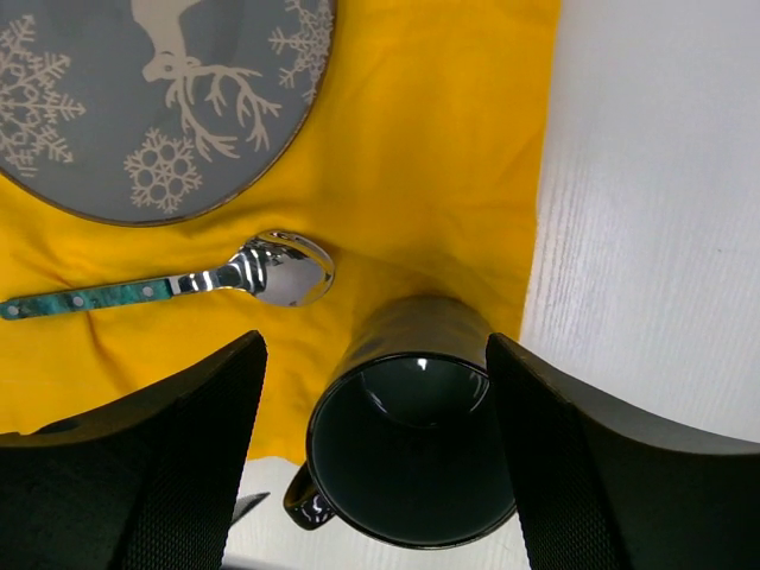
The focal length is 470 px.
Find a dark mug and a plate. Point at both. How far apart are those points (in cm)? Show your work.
Dark mug: at (407, 463), depth ≈ 23.0 cm
Plate: at (146, 109), depth ≈ 23.0 cm
Gap in the image plane ≈ 21.9 cm
Depth gap = 23.0 − 23.0 = 0.0 cm
Distance = √(gap in the image plane² + depth gap²) = √(21.9² + 0.0²) = 21.9 cm
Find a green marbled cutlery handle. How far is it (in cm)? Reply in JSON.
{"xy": [154, 290], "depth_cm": 25.5}
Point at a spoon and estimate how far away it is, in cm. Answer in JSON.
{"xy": [278, 266], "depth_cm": 22.6}
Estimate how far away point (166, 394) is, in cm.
9.2
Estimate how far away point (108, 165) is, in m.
0.237
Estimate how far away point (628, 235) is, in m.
0.228
